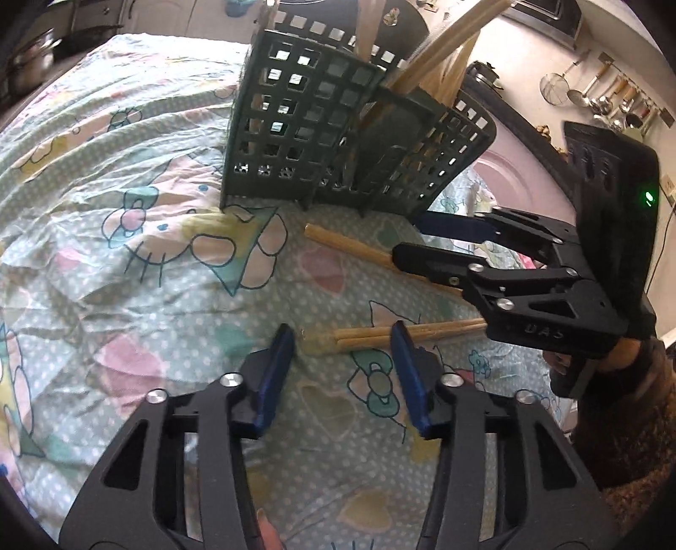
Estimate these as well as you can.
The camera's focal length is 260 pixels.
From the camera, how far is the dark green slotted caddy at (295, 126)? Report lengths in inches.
roughly 4.9 inches
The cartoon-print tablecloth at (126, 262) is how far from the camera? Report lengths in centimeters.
roughly 10.0 centimeters
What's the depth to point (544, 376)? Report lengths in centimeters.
roughly 21.3 centimeters
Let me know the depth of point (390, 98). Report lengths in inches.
roughly 4.7 inches
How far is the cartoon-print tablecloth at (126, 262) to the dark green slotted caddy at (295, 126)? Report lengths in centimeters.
roughly 11.4 centimeters
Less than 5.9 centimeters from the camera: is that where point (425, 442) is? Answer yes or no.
no
